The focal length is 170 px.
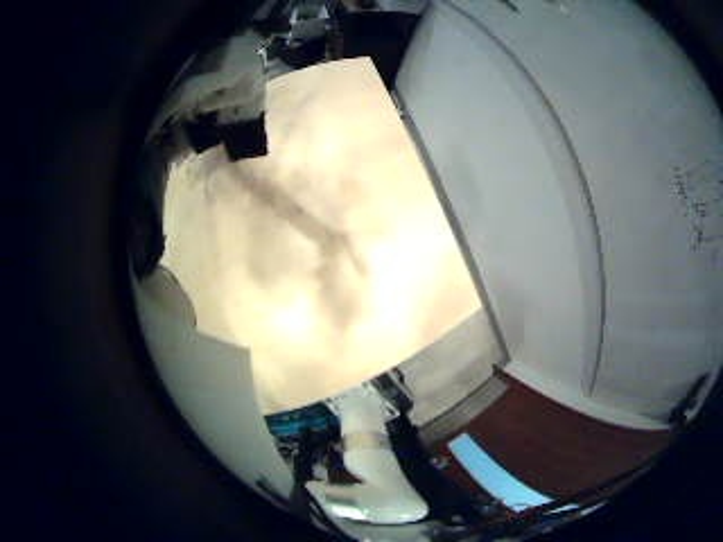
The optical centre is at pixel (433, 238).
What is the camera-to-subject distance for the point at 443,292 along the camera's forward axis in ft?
1.152

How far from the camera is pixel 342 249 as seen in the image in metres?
0.278

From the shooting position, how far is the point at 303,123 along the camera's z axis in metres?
0.251

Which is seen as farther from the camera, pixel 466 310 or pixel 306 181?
pixel 466 310

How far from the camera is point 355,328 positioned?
27.3cm

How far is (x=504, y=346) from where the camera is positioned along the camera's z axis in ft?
4.147

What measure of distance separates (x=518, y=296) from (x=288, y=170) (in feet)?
3.728

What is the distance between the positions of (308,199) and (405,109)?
4.104 feet

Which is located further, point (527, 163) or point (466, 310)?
point (527, 163)

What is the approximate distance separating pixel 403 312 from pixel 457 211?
0.893 metres

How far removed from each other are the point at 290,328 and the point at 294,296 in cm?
6.3

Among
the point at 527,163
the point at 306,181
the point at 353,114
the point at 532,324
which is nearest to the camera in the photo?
the point at 306,181

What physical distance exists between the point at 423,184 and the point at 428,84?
0.912 m

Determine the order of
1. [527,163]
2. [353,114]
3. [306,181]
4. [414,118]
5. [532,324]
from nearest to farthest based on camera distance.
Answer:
[306,181], [353,114], [527,163], [532,324], [414,118]

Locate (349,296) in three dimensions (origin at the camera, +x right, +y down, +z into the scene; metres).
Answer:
(-0.152, 0.104, 0.275)

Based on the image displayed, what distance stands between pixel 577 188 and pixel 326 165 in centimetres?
70.8

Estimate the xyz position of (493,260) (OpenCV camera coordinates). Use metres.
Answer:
(0.366, 0.135, 1.002)

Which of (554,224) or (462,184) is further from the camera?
(462,184)

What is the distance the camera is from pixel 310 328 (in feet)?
0.783

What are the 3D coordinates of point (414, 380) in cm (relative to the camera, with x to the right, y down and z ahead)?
(-14.0, 102.3, 99.2)

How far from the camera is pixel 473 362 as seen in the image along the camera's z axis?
119.6cm

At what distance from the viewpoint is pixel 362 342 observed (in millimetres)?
274

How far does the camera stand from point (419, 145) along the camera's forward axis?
113.6 cm
